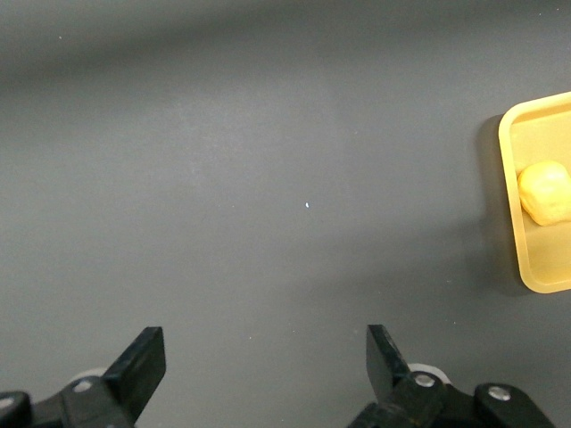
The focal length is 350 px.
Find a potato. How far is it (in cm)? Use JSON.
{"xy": [544, 192], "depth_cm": 45.1}
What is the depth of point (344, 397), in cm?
53.5
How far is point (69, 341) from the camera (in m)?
0.536
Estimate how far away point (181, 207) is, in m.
0.506
